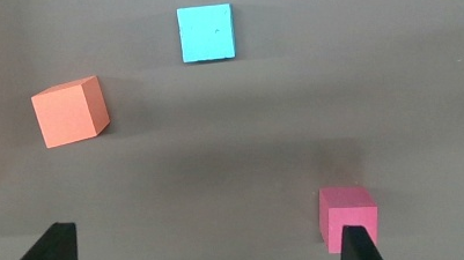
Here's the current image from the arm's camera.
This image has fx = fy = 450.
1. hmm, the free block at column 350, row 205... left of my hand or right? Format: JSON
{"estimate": "right"}
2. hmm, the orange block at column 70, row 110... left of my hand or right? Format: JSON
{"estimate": "left"}
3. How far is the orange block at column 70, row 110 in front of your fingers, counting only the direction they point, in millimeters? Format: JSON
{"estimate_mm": 338}
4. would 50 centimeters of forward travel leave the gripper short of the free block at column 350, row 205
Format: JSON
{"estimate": false}
